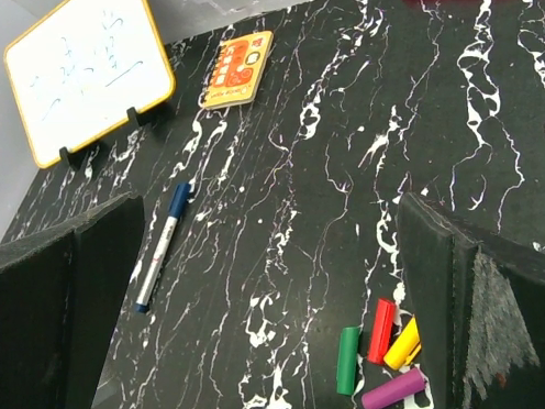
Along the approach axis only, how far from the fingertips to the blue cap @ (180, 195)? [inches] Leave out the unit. 7
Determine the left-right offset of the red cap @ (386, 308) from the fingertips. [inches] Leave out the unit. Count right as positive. +3
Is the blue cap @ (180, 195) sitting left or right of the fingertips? left
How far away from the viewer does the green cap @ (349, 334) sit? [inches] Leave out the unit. 12
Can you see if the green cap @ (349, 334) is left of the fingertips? nope
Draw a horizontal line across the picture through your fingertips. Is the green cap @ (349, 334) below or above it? below
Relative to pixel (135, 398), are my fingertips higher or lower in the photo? higher
